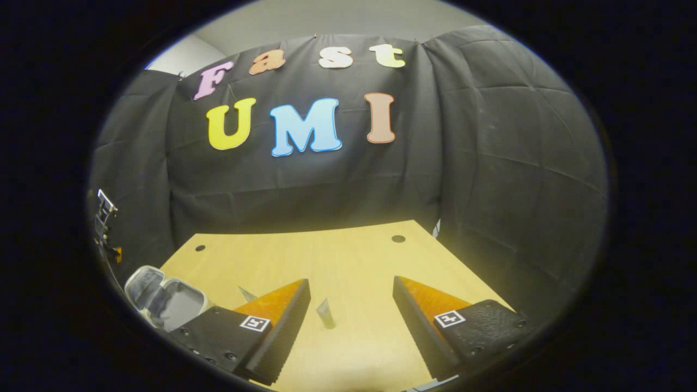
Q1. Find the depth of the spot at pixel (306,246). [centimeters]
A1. 59.4 centimeters.

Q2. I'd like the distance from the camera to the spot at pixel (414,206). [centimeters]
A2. 98.0 centimeters.

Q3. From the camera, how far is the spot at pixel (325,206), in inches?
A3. 34.7 inches.

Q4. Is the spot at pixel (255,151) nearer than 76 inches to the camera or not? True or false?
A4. True.

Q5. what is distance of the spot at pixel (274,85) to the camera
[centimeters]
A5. 75.2 centimeters.

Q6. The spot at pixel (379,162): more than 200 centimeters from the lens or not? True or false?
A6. False.

